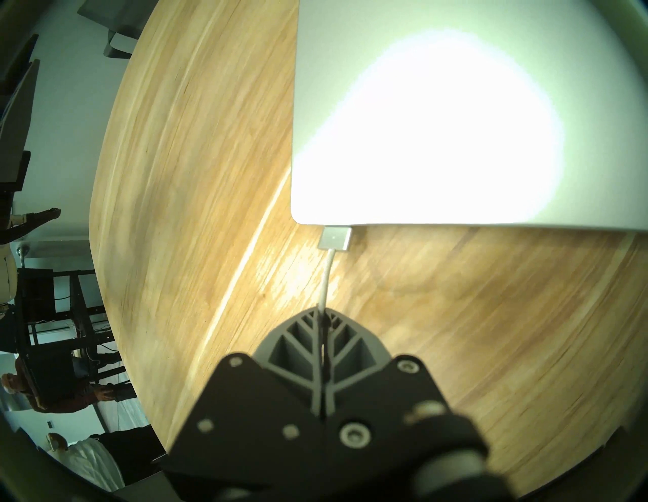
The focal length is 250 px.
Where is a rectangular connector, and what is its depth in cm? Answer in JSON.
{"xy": [336, 237], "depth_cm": 12.4}
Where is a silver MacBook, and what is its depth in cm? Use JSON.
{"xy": [473, 112], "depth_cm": 8.9}
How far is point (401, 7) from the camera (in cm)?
10.0
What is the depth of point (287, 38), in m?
0.16
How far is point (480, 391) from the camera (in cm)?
10.3
